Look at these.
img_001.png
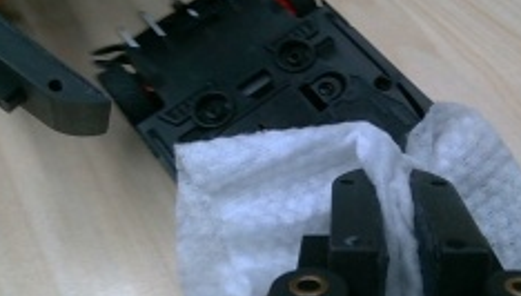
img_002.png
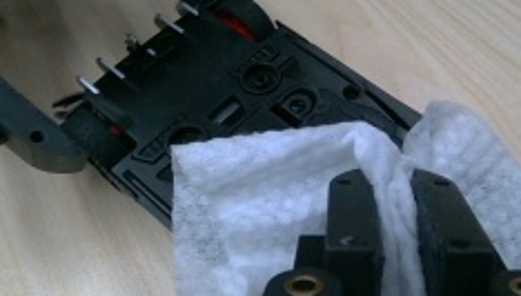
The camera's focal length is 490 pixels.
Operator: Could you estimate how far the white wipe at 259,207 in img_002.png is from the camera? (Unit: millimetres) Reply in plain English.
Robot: The range from the camera to the white wipe at 259,207 in img_002.png is 93 mm.
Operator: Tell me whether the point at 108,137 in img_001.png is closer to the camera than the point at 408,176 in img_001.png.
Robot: No
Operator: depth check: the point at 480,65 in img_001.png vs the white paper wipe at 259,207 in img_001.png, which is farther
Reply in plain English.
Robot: Looking at the point at 480,65 in img_001.png and the white paper wipe at 259,207 in img_001.png, the one further back is the point at 480,65 in img_001.png.
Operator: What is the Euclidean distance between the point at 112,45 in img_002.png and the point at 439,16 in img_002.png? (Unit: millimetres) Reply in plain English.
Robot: The Euclidean distance from the point at 112,45 in img_002.png to the point at 439,16 in img_002.png measures 138 mm.
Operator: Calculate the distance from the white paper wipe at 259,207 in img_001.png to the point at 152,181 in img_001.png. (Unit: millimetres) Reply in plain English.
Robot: The actual distance between the white paper wipe at 259,207 in img_001.png and the point at 152,181 in img_001.png is close to 85 mm.
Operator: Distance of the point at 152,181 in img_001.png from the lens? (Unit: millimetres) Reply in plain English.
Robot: The point at 152,181 in img_001.png has a depth from the camera of 170 mm.
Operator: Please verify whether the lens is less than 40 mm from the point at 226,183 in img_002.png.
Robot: No
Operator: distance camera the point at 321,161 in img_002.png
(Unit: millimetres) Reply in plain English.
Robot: From the lens, the point at 321,161 in img_002.png is about 90 mm away.
